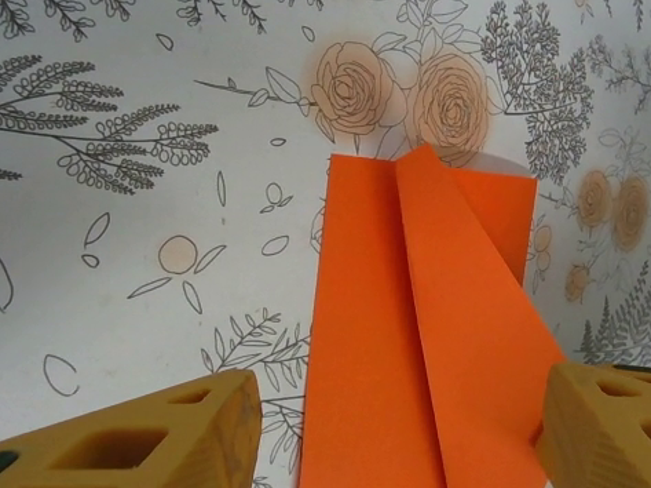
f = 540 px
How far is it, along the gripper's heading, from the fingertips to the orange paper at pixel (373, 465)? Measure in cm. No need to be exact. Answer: 5cm.
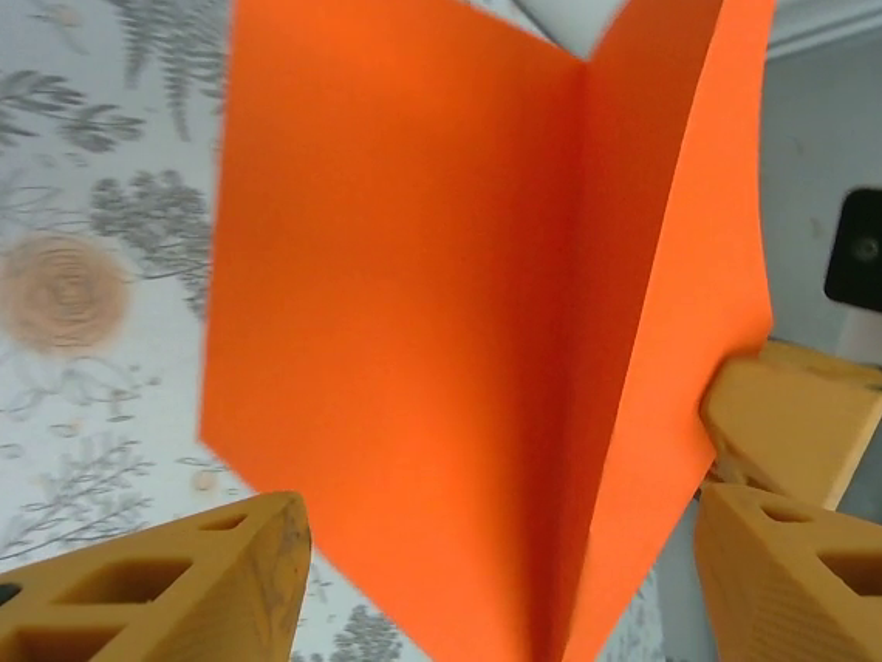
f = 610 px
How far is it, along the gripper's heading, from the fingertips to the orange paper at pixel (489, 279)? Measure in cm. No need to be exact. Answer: 7cm.
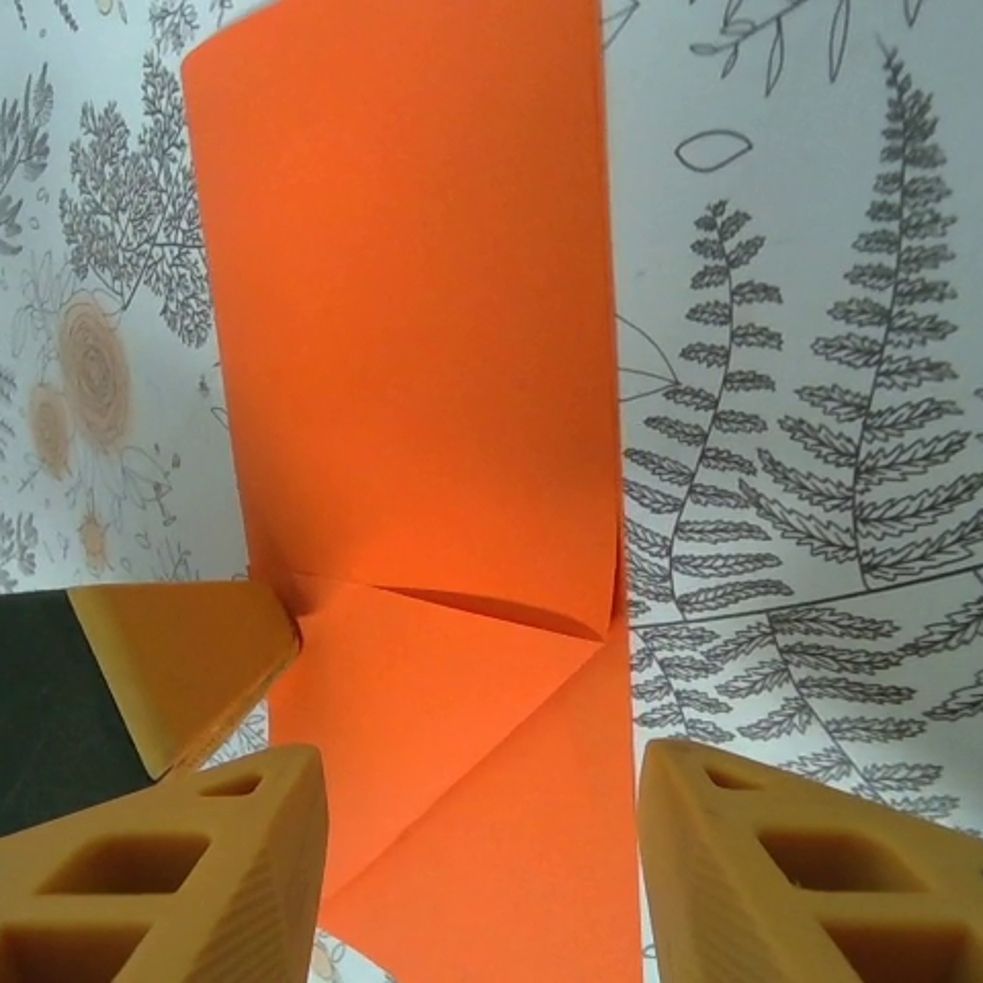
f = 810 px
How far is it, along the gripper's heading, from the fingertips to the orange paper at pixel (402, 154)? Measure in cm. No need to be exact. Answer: 7cm.
